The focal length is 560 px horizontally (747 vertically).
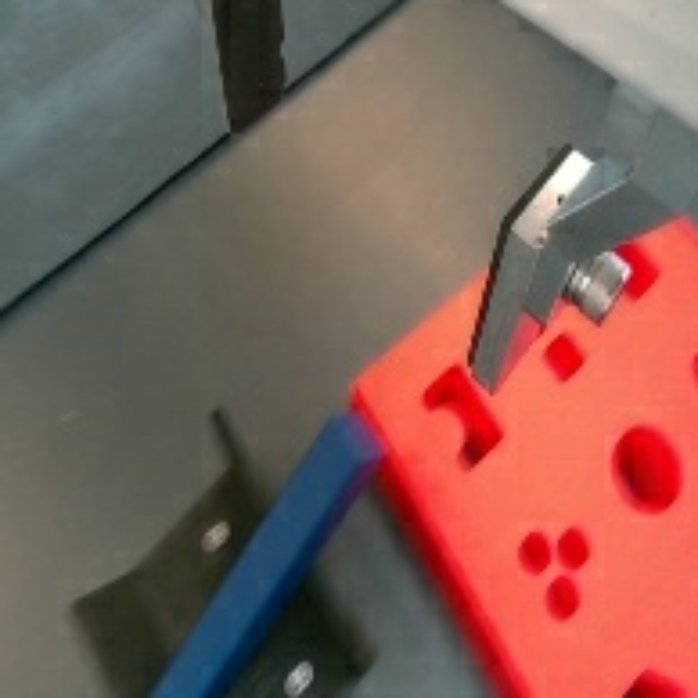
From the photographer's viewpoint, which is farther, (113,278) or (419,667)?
(113,278)

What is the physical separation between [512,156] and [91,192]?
318mm

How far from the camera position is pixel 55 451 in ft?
1.154

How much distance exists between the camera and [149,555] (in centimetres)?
32.8

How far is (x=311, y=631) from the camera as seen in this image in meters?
0.317

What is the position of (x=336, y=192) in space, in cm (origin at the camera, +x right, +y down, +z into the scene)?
(-1.0, -9.0, 42.5)

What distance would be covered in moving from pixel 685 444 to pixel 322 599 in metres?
0.212

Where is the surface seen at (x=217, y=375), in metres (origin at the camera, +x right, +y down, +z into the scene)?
(-0.088, 0.013, 0.373)

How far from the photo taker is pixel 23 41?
1.176 feet

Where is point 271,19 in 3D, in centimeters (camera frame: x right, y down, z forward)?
(-2.1, -6.7, 14.9)

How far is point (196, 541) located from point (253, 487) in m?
0.063

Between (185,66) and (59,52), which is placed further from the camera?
(185,66)

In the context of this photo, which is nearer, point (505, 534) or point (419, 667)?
point (505, 534)

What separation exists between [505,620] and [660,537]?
3.59 inches

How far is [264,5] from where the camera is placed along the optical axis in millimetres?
145

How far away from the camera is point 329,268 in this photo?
0.404 m

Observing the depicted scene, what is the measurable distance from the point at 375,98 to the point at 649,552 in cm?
31.4

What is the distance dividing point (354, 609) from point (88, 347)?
218 mm

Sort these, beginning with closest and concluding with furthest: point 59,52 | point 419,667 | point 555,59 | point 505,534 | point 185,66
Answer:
point 505,534 → point 419,667 → point 59,52 → point 185,66 → point 555,59

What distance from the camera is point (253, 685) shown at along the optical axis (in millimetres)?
307

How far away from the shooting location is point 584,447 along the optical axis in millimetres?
314

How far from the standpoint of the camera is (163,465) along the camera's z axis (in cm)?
35.2

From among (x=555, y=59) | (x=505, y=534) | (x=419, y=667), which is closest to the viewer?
(x=505, y=534)
